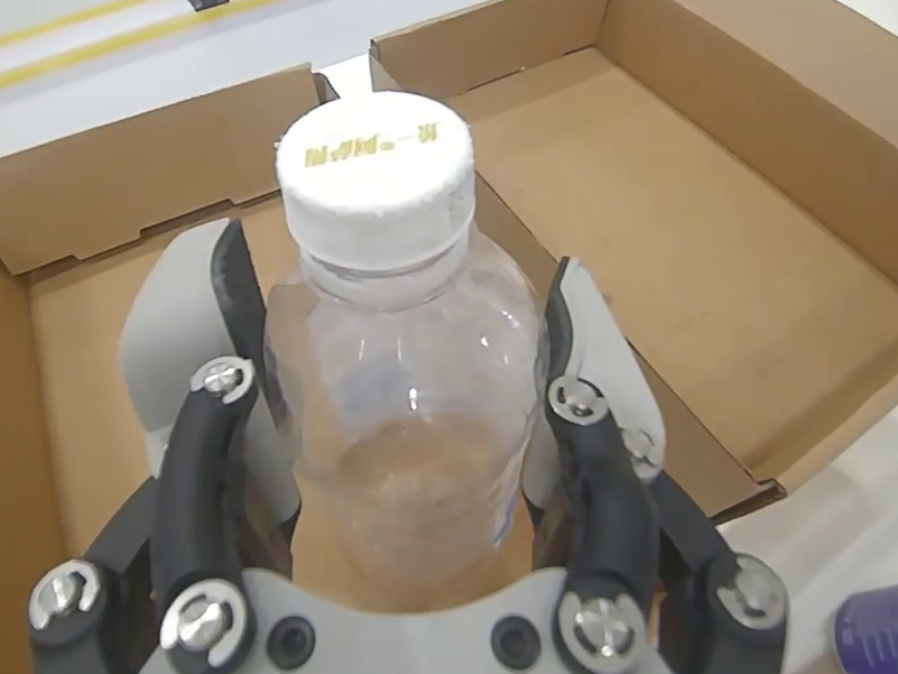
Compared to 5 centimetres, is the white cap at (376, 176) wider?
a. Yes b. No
b. No
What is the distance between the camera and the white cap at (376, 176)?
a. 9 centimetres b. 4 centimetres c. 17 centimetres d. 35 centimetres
a. 9 centimetres
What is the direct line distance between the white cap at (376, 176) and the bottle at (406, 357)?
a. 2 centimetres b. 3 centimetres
b. 3 centimetres
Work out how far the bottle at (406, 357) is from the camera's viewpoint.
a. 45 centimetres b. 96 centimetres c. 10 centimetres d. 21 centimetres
c. 10 centimetres
